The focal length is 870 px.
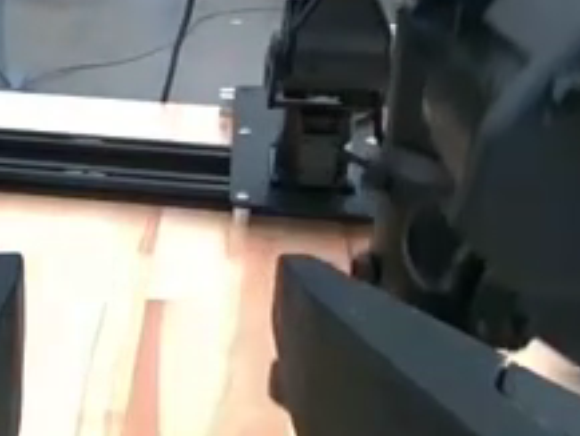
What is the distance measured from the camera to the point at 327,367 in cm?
9.3

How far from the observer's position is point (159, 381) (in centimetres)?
52.7

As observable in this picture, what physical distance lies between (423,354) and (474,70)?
0.634 feet

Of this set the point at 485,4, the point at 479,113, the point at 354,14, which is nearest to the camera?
the point at 479,113

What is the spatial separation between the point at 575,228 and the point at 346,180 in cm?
44.6

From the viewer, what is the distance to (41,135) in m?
0.730

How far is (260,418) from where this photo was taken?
0.515m

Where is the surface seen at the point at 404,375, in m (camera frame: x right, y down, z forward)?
(0.009, 0.013, 0.077)

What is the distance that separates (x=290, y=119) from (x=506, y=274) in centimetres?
42.7

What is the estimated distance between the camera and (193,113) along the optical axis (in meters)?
0.826

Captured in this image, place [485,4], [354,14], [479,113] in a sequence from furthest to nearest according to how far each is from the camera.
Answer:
[354,14]
[485,4]
[479,113]

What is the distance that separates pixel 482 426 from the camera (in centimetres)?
7.0

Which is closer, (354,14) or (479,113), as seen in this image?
(479,113)

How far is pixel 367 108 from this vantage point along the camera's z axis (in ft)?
2.150

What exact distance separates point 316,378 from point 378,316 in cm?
1.1

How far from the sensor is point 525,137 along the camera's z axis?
0.244 metres

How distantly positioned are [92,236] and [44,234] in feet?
0.120

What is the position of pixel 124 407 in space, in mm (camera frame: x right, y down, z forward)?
(-97, 110, 503)

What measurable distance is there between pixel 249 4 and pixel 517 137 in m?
3.473

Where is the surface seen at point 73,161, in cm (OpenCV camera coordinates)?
(-18.1, -4.6, 70.9)

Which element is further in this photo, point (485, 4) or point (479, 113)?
point (485, 4)

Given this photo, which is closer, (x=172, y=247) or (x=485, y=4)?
(x=485, y=4)

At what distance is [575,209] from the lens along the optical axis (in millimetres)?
253
